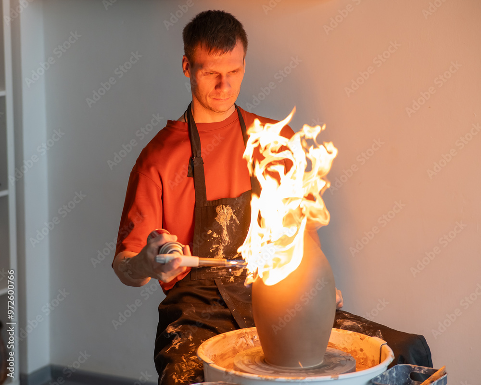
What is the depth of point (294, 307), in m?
2.33
